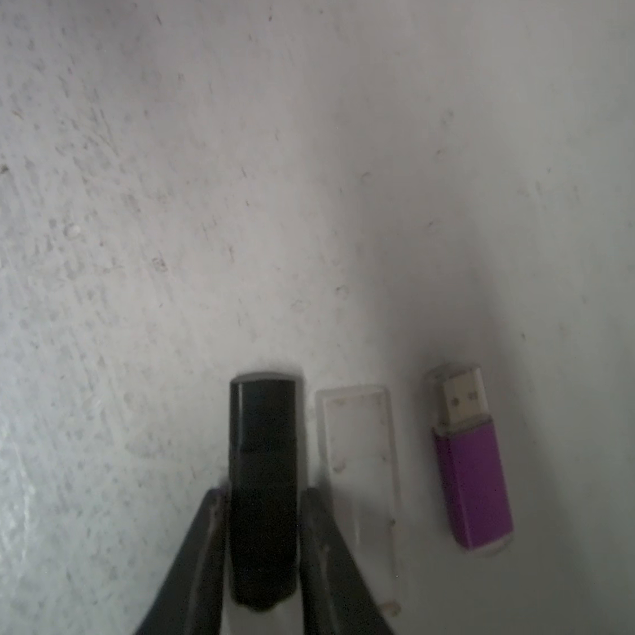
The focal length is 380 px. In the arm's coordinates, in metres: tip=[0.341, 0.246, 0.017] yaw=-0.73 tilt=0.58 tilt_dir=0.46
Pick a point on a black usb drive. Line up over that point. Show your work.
Black usb drive: at (262, 421)
Going straight down, the gripper lands at: (265, 510)
Error right in the picture ≈ -0.001 m
Error up in the picture ≈ 0.021 m
Picture right, in the arm's axes = (cos(yaw), sin(yaw)) = (cos(-0.73), sin(-0.73)) = (0.745, -0.667)
Picture up, in the arm's axes = (-sin(yaw), cos(yaw)) = (0.667, 0.745)
Move = error right × picture right + error up × picture up = -0.001 × (0.745, -0.667) + 0.021 × (0.667, 0.745) = (0.013, 0.016) m
New position = tip + move = (0.341, 0.246) + (0.013, 0.016) = (0.354, 0.262) m
Distance to move = √(0.013² + 0.016²) = 0.021 m
Lined up before the move (within 0.02 m)? 0.021 ≥ 0.02, so no
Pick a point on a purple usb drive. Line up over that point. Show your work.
Purple usb drive: at (473, 472)
Going straight down, the gripper lands at: (265, 510)
Error right in the picture ≈ 0.061 m
Error up in the picture ≈ 0.005 m
Picture right, in the arm's axes = (cos(yaw), sin(yaw)) = (cos(-0.73), sin(-0.73)) = (0.745, -0.667)
Picture up, in the arm's axes = (-sin(yaw), cos(yaw)) = (0.667, 0.745)
Move = error right × picture right + error up × picture up = 0.061 × (0.745, -0.667) + 0.005 × (0.667, 0.745) = (0.049, -0.037) m
New position = tip + move = (0.341, 0.246) + (0.049, -0.037) = (0.390, 0.209) m
Distance to move = √(0.049² + (-0.037)²) = 0.061 m
Lined up before the move (within 0.02 m)? 0.061 ≥ 0.02, so no
